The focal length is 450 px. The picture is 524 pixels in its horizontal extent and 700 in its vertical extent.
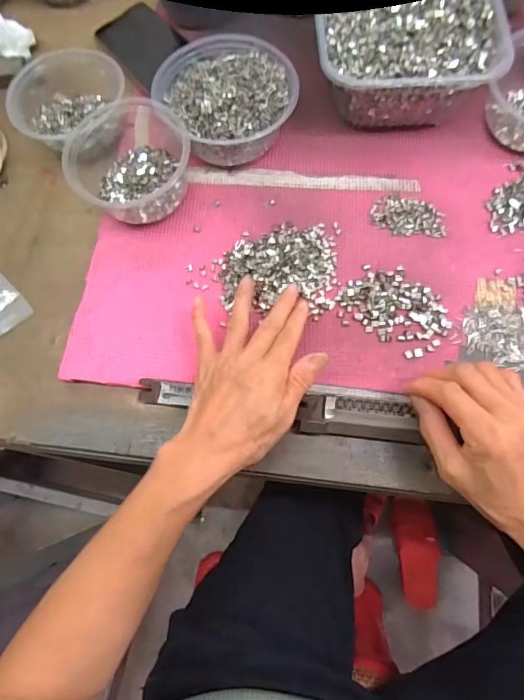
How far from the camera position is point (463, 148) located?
458 millimetres

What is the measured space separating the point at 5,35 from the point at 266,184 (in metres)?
0.363

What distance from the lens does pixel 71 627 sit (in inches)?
11.52

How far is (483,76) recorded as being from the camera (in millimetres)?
409

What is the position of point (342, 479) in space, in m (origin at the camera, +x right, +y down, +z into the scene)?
(0.068, 0.109, 0.376)

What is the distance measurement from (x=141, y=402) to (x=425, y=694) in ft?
1.417

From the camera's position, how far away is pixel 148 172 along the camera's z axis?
1.429ft

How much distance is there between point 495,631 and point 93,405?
523 mm

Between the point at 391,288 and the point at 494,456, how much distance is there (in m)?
0.177

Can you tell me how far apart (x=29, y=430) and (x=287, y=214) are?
12.25 inches

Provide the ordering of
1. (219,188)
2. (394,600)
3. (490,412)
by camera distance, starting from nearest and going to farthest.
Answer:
(490,412) < (219,188) < (394,600)

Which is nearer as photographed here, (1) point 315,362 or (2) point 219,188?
(1) point 315,362

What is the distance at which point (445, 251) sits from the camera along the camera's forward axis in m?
0.423

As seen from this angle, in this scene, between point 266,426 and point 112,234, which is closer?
point 266,426

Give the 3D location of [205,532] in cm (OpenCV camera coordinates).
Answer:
(-12.9, 41.4, 101.3)

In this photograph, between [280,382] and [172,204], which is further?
[172,204]

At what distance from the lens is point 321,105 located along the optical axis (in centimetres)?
46.1

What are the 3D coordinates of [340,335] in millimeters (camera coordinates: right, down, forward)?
(70, -13, 400)

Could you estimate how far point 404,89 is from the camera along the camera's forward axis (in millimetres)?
409

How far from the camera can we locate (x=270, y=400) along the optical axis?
13.00 inches

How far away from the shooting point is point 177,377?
1.280ft

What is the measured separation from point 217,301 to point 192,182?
0.135 m

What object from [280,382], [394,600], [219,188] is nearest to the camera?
[280,382]
